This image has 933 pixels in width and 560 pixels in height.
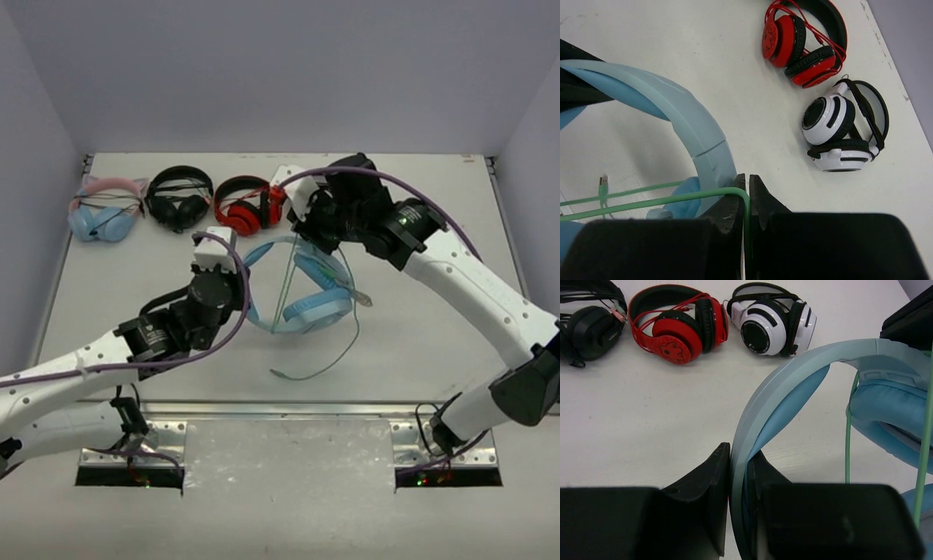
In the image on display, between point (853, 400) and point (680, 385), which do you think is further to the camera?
point (680, 385)

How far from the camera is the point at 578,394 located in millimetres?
365

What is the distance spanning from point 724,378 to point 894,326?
1.059 feet

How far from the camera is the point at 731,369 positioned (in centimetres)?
44.1

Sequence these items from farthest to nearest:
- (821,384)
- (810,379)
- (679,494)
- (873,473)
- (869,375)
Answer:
(821,384) > (873,473) > (869,375) > (810,379) > (679,494)

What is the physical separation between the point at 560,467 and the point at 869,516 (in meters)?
0.408

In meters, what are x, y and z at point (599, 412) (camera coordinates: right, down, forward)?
(-0.238, -0.016, 0.360)

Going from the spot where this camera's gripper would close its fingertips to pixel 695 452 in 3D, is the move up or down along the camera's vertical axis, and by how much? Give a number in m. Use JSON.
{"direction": "down", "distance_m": 0.032}

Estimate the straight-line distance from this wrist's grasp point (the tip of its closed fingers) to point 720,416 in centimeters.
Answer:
25.5

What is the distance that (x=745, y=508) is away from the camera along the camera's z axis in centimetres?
11.5

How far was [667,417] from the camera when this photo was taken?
14.94 inches

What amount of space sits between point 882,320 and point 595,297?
2.148 feet

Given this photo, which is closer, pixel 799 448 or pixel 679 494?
pixel 679 494

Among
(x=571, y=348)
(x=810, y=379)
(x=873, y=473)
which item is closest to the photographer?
(x=810, y=379)

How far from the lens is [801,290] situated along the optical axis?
1.893 ft

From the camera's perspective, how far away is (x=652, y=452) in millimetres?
353

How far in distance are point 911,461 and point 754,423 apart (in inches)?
5.47

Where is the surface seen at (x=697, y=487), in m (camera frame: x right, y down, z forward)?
(-0.017, 0.022, 0.077)

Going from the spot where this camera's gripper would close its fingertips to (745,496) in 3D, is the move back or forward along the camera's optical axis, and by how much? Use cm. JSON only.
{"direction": "back", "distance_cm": 3.5}

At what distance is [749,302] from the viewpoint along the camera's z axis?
1.457ft

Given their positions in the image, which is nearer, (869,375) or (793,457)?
(869,375)

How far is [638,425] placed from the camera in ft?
1.198

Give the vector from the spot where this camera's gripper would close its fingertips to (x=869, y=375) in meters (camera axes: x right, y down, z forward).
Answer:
(0.089, -0.049, 0.006)

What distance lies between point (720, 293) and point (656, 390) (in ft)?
0.936

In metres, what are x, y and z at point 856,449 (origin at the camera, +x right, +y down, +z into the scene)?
(0.203, 0.051, 0.426)

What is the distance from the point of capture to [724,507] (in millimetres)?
111

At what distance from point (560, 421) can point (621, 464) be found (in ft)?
0.382
